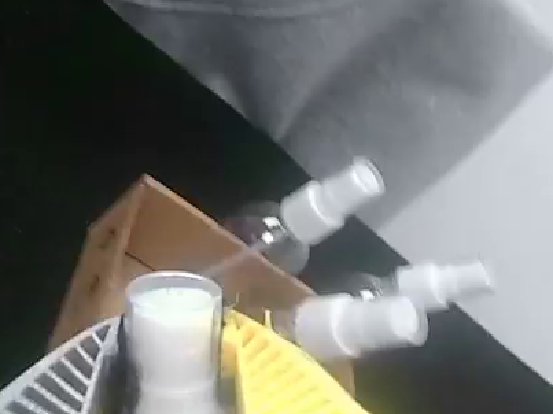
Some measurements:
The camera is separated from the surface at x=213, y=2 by 16.7 inches.
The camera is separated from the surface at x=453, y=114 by 20.4 inches.
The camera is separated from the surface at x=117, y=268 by 10.5 inches.
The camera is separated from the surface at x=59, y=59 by 15.3 inches.
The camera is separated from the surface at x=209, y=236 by 12.9 inches.
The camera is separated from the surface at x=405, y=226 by 27.0 inches.
